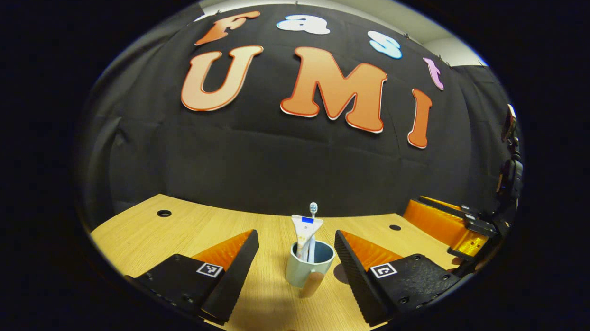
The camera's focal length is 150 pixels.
Is the spot at pixel (320, 86) nearer the camera than the cup located at (308, 266), or is it the reverse?
Answer:
The cup located at (308, 266).
Report the depth value at the tabletop located at (190, 225). Answer in inches.
Answer:
About 14.2 inches.
Between the spot at pixel (320, 86) and the cup located at (308, 266), what's the distance, in inches?
Answer:
About 21.9 inches.
